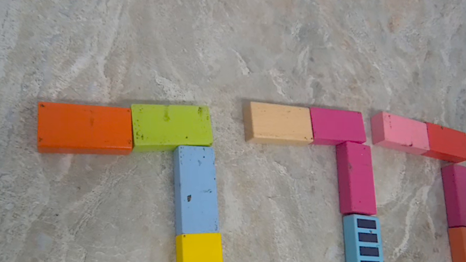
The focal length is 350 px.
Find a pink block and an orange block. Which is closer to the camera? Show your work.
Pink block: at (355, 171), depth ~ 31.4 cm
Orange block: at (75, 127), depth ~ 23.5 cm
Compare the depths: 23.5 < 31.4
Closer to the camera: orange block
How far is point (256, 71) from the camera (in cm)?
32.0
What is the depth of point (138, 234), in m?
0.248
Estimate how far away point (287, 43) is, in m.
0.341
